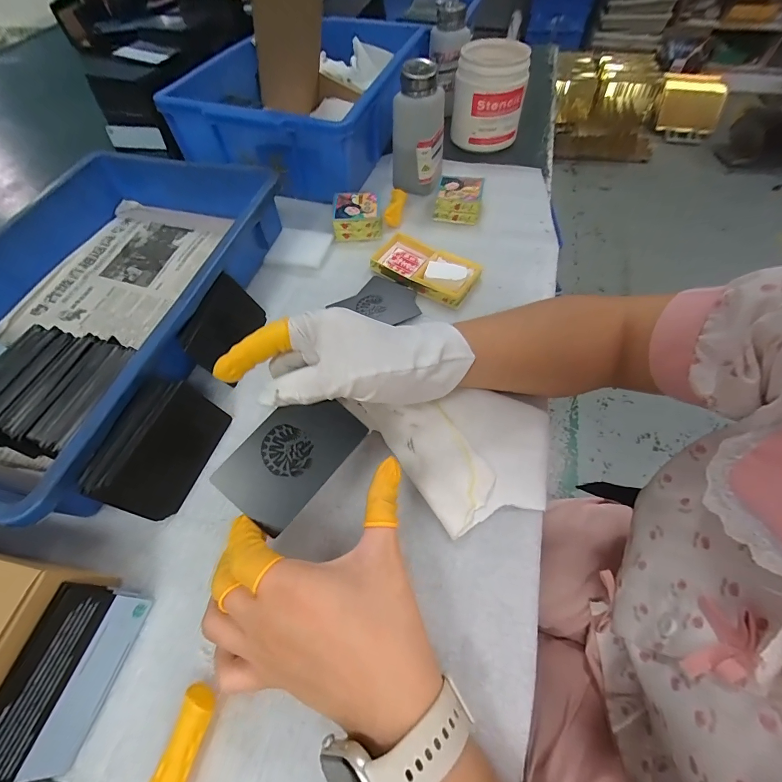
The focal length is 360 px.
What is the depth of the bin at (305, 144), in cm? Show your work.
Edges: (154, 98), (393, 98)
Real size ≈ 34.6 cm
Size in pixels = 393 - 154 = 239 px
Distance = focal length × real size / size in pixels = 360 × 34.6 / 239 = 52.1 cm
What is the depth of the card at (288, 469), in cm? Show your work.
Edges: (338, 402), (240, 511)
Real size ≈ 9.1 cm
Size in pixels = √((338 - 240)² + (511 - 402)²) = 147 px
Distance = focal length × real size / size in pixels = 360 × 9.1 / 147 = 22.3 cm
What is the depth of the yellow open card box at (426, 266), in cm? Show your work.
Edges: (377, 250), (472, 289)
Real size ≈ 11.0 cm
Size in pixels = √((472 - 377)² + (289 - 250)²) = 103 px
Distance = focal length × real size / size in pixels = 360 × 11.0 / 103 = 38.4 cm
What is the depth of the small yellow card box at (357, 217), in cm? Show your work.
Edges: (332, 221), (382, 221)
Real size ≈ 6.0 cm
Size in pixels = 382 - 332 = 50 px
Distance = focal length × real size / size in pixels = 360 × 6.0 / 50 = 43.2 cm
